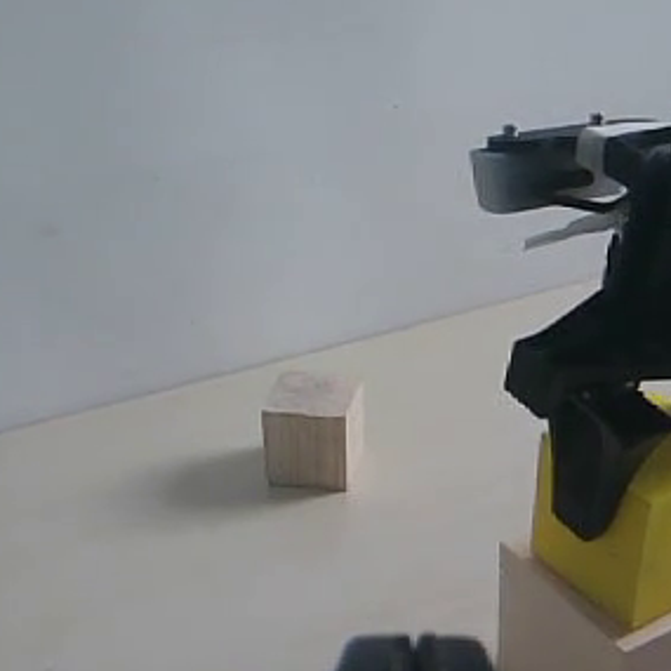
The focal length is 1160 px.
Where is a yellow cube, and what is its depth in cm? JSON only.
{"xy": [669, 549], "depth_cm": 43.4}
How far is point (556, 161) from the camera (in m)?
0.442
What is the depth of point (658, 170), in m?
0.382
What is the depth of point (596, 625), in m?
0.451
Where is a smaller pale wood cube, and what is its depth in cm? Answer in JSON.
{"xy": [314, 413], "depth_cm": 64.9}
